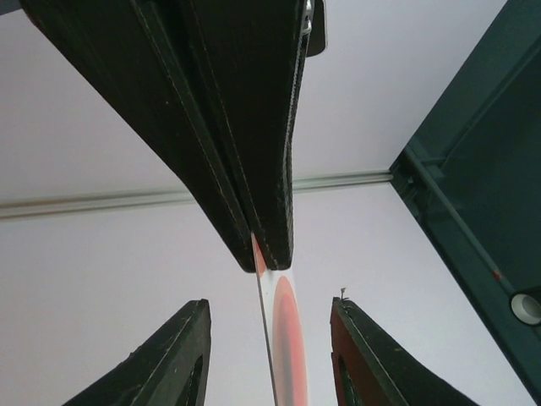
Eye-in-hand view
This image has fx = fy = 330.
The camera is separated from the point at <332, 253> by 0.64 m.
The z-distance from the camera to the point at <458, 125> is 1.59 m.
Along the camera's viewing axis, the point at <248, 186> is 0.07 m out.
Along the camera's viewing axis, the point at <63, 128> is 0.50 m out.
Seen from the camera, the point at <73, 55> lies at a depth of 0.06 m.
